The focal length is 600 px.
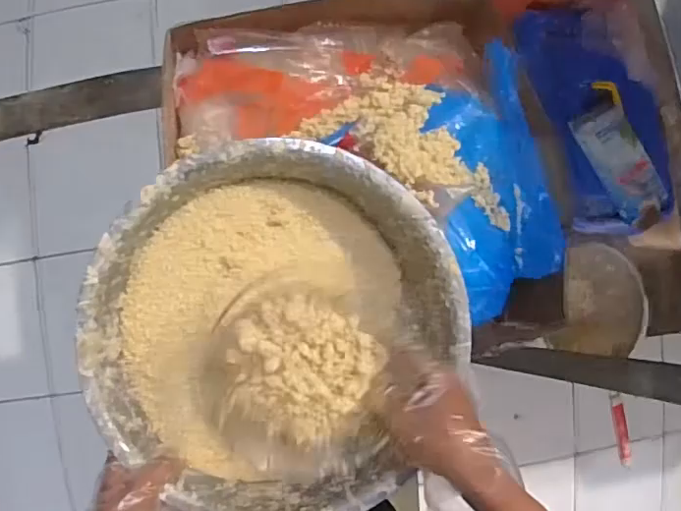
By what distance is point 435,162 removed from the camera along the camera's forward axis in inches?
25.54

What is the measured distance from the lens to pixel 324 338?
1.588 feet

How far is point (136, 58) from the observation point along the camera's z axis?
126.8cm

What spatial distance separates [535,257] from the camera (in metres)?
0.713

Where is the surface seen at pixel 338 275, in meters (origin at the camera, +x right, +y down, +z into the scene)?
(-0.002, 0.019, 0.582)

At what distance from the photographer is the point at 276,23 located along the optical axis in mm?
706

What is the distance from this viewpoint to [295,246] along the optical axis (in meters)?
0.574

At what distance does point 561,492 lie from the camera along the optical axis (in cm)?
135.9

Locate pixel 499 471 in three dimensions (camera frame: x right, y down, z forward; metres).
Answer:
(0.118, 0.153, 0.408)

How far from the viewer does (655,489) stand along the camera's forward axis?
1.429 m

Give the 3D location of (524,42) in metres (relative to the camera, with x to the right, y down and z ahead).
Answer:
(0.343, -0.409, 1.049)

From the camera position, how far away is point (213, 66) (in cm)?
69.3
